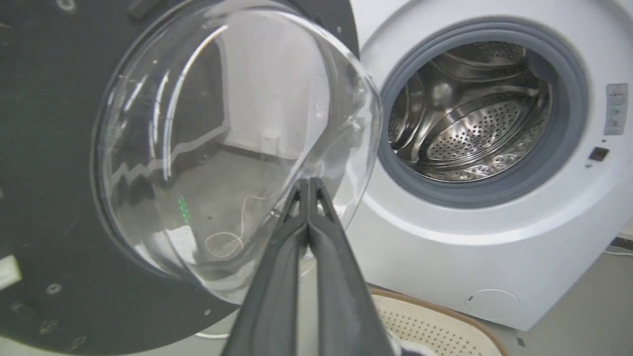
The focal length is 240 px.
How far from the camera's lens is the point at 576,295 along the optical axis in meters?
0.679

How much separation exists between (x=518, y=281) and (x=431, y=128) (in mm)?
471

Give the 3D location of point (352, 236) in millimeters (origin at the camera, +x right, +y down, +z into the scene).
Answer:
(93, 156, 592)

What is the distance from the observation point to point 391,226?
1.784 ft

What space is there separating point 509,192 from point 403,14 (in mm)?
377

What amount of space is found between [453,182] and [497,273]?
0.738ft

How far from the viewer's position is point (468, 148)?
0.753m

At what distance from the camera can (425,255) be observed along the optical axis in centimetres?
55.0

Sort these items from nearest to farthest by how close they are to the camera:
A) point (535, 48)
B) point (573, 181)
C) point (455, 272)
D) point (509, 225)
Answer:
1. point (535, 48)
2. point (573, 181)
3. point (509, 225)
4. point (455, 272)

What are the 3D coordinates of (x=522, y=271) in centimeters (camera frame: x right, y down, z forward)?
(43.7, 20.7, 48.8)

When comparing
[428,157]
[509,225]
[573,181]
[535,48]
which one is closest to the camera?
[535,48]

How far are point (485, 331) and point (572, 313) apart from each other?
0.461 metres

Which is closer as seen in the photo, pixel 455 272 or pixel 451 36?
pixel 451 36

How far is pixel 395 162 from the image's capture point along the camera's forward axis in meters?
0.494

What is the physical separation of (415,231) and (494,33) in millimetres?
393

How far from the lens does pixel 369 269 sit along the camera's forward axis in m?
0.626

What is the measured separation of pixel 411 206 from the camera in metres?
0.525

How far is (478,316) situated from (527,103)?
1.939ft

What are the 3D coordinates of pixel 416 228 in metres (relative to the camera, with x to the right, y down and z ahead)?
(0.226, 0.125, 0.539)

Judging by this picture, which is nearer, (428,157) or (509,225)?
(509,225)

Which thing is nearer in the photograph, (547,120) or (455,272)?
(547,120)

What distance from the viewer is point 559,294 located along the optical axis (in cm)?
48.6

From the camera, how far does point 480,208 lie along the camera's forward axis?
1.571 feet
